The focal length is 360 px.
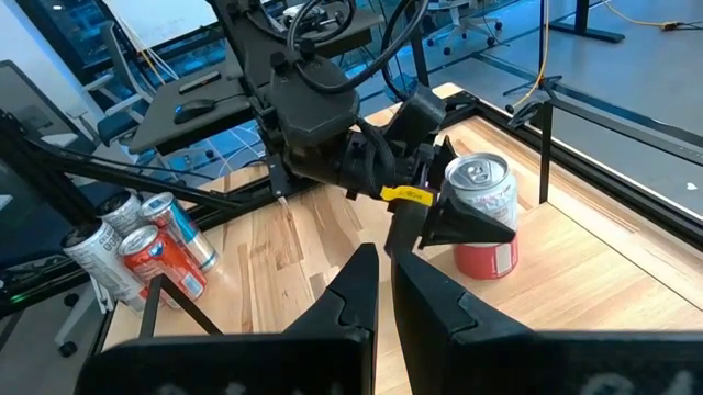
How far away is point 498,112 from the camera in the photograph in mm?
674

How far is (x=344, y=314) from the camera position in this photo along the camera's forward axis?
0.209ft

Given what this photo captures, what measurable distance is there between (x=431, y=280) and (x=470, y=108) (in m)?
0.70

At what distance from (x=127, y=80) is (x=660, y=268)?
3.19 m

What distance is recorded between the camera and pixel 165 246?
1.567 feet

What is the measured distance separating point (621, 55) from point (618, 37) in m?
0.29

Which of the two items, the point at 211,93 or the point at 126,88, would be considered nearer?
the point at 211,93

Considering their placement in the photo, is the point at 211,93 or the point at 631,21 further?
the point at 631,21

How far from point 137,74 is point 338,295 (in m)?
3.34

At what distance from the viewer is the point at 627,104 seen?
211.3 cm

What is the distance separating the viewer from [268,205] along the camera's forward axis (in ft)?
2.21

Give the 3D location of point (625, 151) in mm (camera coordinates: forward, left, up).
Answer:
(1805, -1363, 235)

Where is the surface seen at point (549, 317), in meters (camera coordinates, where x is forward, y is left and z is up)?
(0.319, -0.172, -0.108)

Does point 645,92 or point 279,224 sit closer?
point 279,224

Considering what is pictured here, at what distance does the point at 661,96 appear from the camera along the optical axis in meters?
2.08

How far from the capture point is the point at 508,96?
8.433ft

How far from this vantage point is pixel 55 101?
2703 millimetres

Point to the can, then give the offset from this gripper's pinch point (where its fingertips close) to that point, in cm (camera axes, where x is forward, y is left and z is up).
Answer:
(494, 200), offset (19.0, -10.4, 1.6)
